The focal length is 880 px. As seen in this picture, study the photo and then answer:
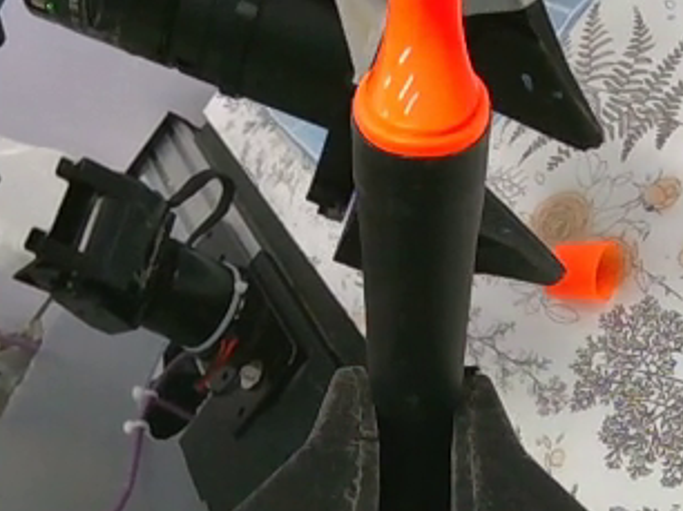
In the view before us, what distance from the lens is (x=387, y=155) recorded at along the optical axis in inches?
3.88

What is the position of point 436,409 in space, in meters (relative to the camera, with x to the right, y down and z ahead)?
(0.013, 0.021, 0.117)

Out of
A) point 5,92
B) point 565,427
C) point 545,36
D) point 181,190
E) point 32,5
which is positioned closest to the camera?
point 32,5

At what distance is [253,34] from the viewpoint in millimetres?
273

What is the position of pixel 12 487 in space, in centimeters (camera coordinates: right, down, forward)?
(-27.7, 19.7, 76.7)

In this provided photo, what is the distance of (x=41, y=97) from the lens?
31.88 inches

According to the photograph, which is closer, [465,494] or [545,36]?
[465,494]

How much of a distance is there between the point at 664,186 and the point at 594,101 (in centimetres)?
7.7

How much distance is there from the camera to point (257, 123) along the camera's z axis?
723mm

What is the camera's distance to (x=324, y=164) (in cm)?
30.3

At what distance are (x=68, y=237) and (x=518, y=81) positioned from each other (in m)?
0.290

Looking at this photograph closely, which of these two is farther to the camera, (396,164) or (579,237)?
(579,237)

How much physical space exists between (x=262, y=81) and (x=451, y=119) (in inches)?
7.64

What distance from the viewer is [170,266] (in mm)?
560

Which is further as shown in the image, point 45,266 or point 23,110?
point 23,110

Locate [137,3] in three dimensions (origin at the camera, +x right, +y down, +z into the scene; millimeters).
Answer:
(-61, -76, 274)

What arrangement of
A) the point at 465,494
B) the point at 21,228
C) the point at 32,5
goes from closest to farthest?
the point at 465,494
the point at 32,5
the point at 21,228

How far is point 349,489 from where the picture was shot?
0.303 feet

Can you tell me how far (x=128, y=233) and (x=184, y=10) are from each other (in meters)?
0.271

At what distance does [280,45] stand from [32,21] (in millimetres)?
575

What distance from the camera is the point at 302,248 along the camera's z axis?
58.7 centimetres

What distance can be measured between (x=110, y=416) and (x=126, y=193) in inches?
9.07

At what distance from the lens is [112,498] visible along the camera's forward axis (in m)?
0.629
